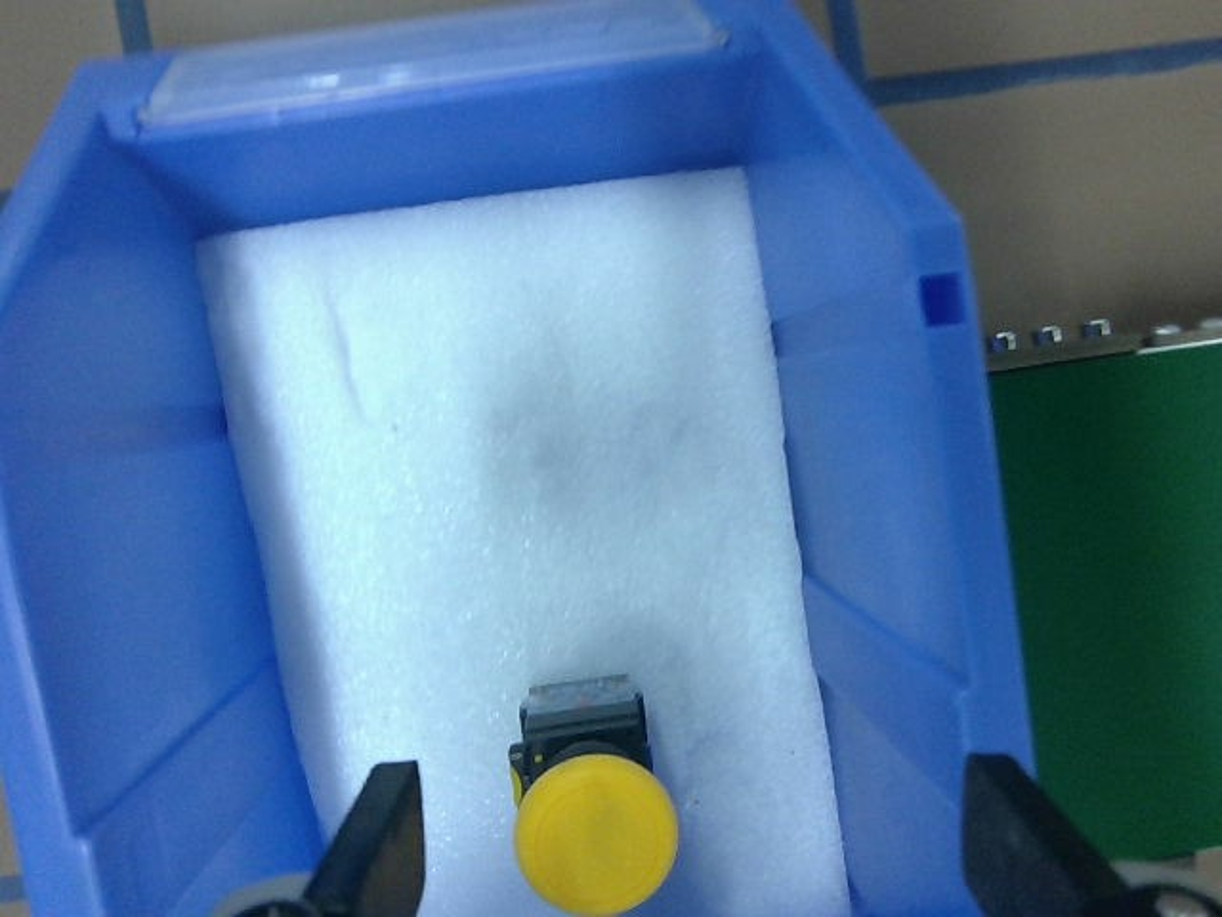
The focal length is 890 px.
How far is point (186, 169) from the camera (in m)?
0.243
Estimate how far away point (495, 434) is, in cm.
27.4
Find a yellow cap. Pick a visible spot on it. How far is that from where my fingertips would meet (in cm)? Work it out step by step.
Where the fingertips would meet: pixel (684, 779), depth: about 16.0 cm
Yellow cap: pixel (596, 839), depth: about 20.7 cm
Forward = object depth - fingertip depth = 20.7 - 16.0 = 4.7 cm
Right of the fingertips: about -1.7 cm
Down from the fingertips: about 3.1 cm
Straight-line distance = sqrt(forward^2 + right^2 + down^2) = sqrt(4.7^2 + (-1.7)^2 + 3.1^2) = 5.9 cm
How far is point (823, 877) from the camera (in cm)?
29.1
